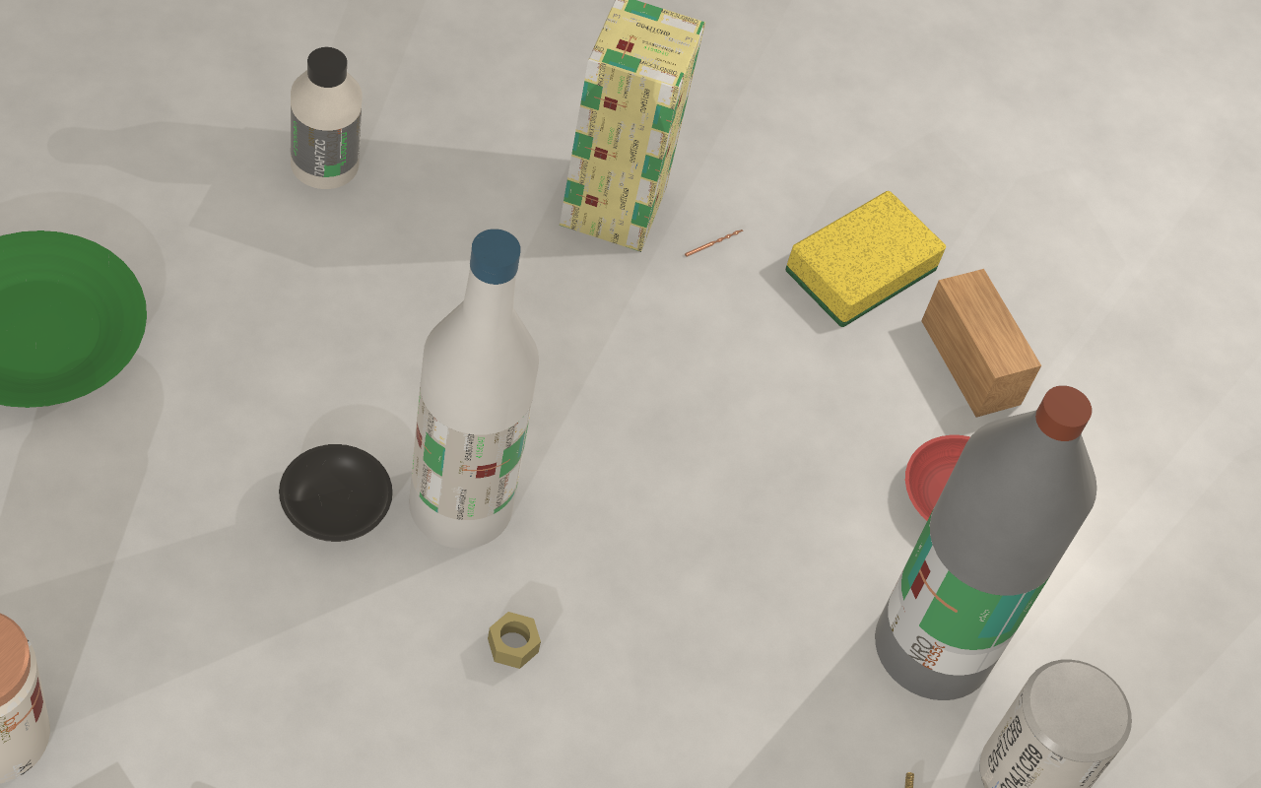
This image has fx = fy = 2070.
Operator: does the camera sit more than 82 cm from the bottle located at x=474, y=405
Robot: Yes.
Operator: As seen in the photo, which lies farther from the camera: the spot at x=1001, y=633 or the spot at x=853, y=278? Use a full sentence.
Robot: Comparing the spot at x=1001, y=633 with the spot at x=853, y=278, the object at greater depth is the spot at x=853, y=278.
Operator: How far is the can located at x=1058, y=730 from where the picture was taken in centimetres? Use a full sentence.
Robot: The distance from the camera to the can located at x=1058, y=730 is 135 cm.
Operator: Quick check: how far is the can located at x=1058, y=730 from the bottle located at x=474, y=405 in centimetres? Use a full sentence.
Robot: The segment joining the can located at x=1058, y=730 and the bottle located at x=474, y=405 has a length of 43 cm.
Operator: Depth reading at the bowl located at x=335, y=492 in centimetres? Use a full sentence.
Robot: In this image, the depth of the bowl located at x=335, y=492 is roughly 150 cm.
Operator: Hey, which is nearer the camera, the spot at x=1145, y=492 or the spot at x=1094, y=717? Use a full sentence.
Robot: In the comparison between the spot at x=1145, y=492 and the spot at x=1094, y=717, the closer to the camera is the spot at x=1094, y=717.
